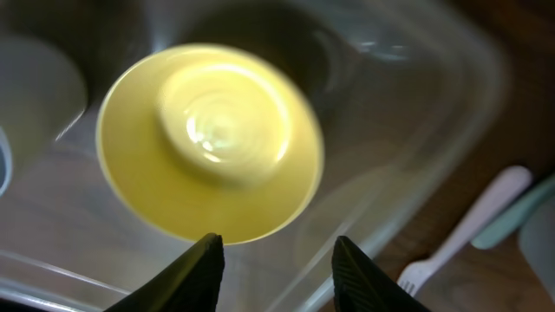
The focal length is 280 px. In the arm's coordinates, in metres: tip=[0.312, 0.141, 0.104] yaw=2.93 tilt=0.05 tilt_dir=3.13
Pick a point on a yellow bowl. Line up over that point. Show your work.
Yellow bowl: pixel (220, 178)
Going straight down, the gripper lands at: (268, 143)
Error right in the picture ≈ -0.034 m
Error up in the picture ≈ -0.027 m
Picture right, in the arm's axes = (cos(yaw), sin(yaw)) = (cos(2.93), sin(2.93)) = (-0.978, 0.210)
Picture up, in the arm's axes = (-sin(yaw), cos(yaw)) = (-0.210, -0.978)
Move = error right · picture right + error up · picture up = -0.034 · (-0.978, 0.210) + (-0.027) · (-0.210, -0.978) = (0.039, 0.019) m
New position = tip + move = (0.312, 0.141) + (0.039, 0.019) = (0.351, 0.160) m
Length of the move = √(0.039² + 0.019²) = 0.043 m
Lined up before the move (within 0.02 m)? 0.043 ≥ 0.02, so no
